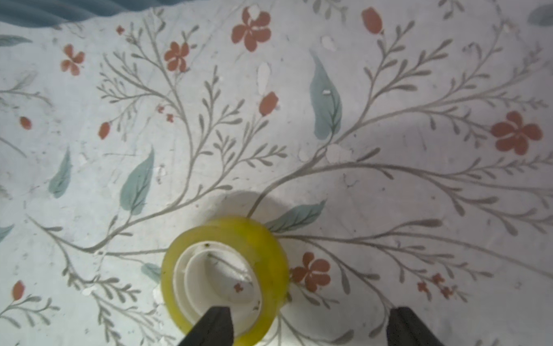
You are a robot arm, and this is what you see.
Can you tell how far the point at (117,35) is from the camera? 13.5 cm
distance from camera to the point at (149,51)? 13.0 cm
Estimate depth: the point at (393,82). 9.7 cm
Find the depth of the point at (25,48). 15.3 cm
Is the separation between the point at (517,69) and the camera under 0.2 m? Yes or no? yes
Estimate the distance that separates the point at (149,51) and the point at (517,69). 14.8 cm
